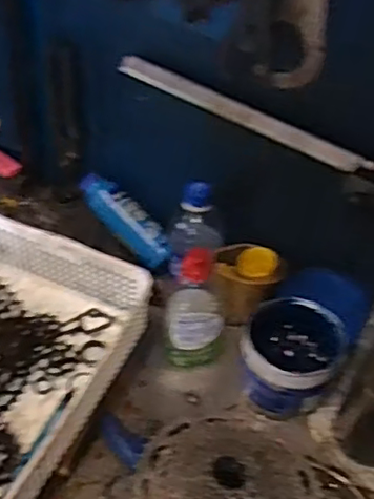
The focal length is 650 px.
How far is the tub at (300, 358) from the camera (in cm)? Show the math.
Edge pixels: (293, 298), (293, 417)
Physical span ≈ 13.2 cm
Apparent span = 417 − 298 = 119 px
Depth = focal length × physical span ÷ apparent span = 650 × 13.2 ÷ 119 = 72.1 cm
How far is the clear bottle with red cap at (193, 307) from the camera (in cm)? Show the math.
Edge pixels: (189, 250), (198, 366)
Physical span ≈ 13.2 cm
Apparent span = √((198 − 189)² + (366 − 250)²) = 116 px
Depth = focal length × physical span ÷ apparent span = 650 × 13.2 ÷ 116 = 74.0 cm
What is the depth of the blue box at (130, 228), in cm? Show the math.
Edge pixels: (83, 177), (167, 261)
Physical span ≈ 15.3 cm
Apparent span = √((167 − 83)² + (261 − 177)²) = 119 px
Depth = focal length × physical span ÷ apparent span = 650 × 15.3 ÷ 119 = 83.6 cm
